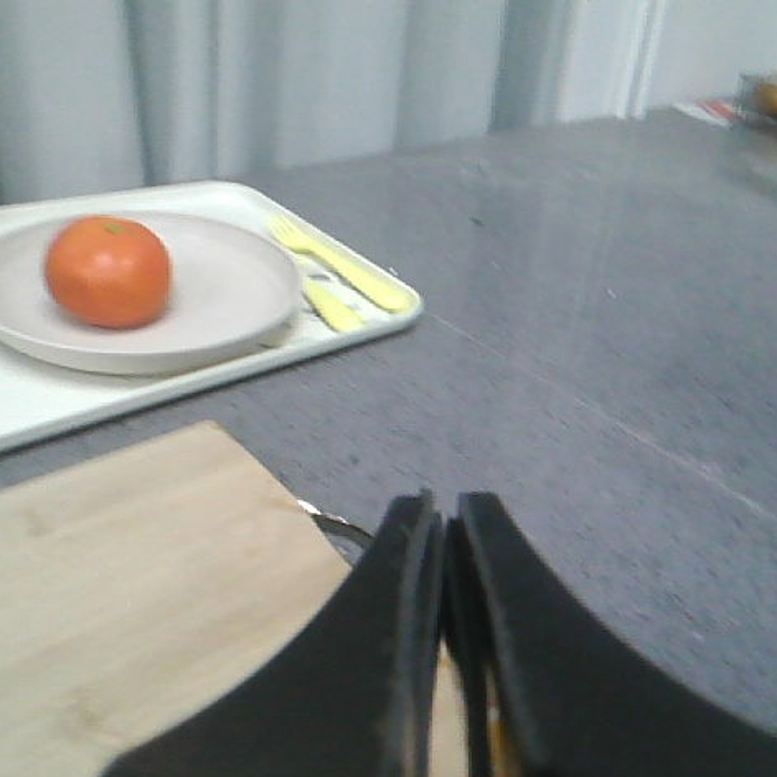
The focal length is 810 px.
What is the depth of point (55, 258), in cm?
46.2
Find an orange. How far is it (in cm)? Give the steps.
Pixel: (106, 271)
Opposite edges: (108, 216), (108, 327)
Apparent size = 327 - 216 = 111 px
True size ~ 6.6 cm
Depth = focal length * true size / apparent size = 810 * 6.6 / 111 = 48.2 cm
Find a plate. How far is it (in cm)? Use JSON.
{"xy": [235, 281], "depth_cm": 57.5}
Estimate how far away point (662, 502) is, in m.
0.43
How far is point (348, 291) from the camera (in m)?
0.59
